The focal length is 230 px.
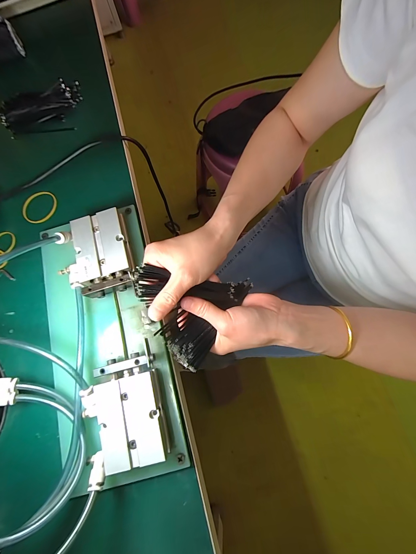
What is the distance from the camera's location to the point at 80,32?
0.45 m

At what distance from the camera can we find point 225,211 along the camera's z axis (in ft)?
0.81

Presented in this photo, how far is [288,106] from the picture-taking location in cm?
28.1

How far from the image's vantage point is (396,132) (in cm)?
18.2

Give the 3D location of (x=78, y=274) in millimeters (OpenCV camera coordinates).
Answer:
(-138, -2, 250)

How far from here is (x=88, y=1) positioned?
0.42m

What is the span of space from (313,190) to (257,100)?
1.158 ft

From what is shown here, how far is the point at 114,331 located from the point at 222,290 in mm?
124

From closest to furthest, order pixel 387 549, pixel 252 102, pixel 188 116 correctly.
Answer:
pixel 252 102
pixel 387 549
pixel 188 116

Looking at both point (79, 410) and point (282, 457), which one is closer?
point (79, 410)

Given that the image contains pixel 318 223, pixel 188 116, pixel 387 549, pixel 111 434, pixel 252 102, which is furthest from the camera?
pixel 188 116

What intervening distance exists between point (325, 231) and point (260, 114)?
0.41m

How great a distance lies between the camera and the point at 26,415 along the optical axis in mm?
243

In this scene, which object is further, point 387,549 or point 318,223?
point 387,549

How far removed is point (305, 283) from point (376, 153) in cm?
37.0

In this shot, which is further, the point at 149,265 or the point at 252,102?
the point at 252,102

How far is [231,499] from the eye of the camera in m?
0.82

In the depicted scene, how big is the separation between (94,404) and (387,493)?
1.18m

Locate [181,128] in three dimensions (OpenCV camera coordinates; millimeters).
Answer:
(-145, -818, 1288)

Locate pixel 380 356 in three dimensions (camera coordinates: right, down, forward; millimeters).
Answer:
(179, 83, 244)

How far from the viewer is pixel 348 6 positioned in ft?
0.63

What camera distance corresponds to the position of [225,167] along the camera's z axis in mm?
639

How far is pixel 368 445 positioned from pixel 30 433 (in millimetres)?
1078
